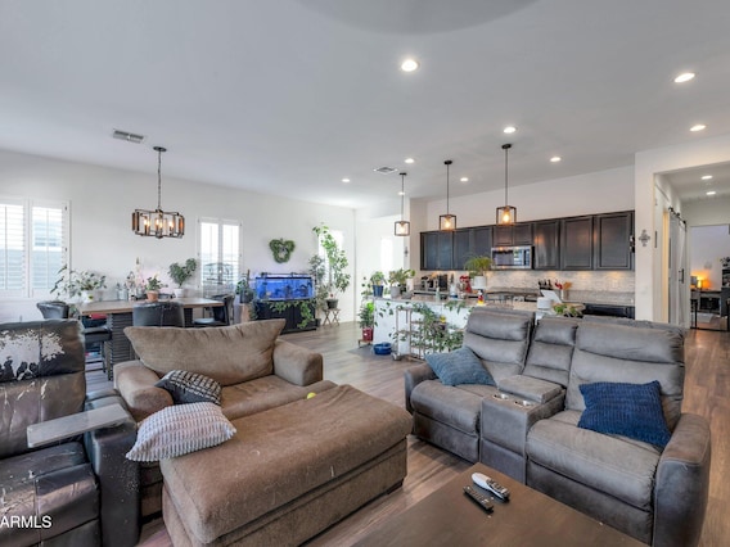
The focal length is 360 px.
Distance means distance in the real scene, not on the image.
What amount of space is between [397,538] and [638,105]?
4.30 metres

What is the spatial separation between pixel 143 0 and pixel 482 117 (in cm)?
311

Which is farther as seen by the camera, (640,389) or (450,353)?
(450,353)

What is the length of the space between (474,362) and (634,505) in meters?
1.41

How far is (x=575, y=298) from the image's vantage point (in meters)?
6.45

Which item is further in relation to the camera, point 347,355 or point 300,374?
point 347,355

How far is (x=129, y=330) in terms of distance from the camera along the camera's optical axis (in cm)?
267

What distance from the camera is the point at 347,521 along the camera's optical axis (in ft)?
6.70

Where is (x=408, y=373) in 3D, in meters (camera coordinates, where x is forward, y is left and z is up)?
(3.03, -0.36, -0.83)

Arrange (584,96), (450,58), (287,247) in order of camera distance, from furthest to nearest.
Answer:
(287,247) > (584,96) > (450,58)

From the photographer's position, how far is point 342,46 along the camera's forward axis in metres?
2.69

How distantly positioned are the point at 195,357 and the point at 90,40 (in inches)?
94.9

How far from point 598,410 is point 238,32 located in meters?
3.40

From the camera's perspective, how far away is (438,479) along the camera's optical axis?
8.02ft

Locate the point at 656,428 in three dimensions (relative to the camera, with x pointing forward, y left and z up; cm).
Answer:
(197, -159, -85)

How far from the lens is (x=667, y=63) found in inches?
111

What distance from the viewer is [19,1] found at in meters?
2.27

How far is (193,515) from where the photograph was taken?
150cm

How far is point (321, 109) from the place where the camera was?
12.3 feet

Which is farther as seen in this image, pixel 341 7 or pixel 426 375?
pixel 426 375

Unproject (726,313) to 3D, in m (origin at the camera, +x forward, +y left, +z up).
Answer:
(7.88, -7.95, -0.89)

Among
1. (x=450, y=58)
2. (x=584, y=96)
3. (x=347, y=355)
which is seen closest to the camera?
(x=450, y=58)

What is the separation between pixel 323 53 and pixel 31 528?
3.17 m
